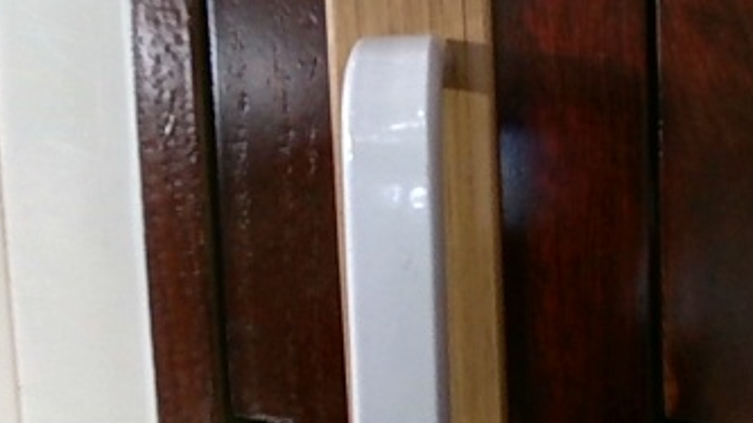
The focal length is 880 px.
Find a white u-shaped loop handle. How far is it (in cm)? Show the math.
Location: (390, 145)
Opposite edges: (348, 380), (447, 378)
Size in pixels = sqrt((447 - 348)^2 + (380 - 378)^2) = 99 px
Physical size ≈ 1.5 cm
Distance from the camera = focal length * physical size / size in pixels = 880 * 1.5 / 99 = 13.3 cm
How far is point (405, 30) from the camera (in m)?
0.152
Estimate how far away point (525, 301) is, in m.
0.158
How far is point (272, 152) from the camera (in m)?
0.160
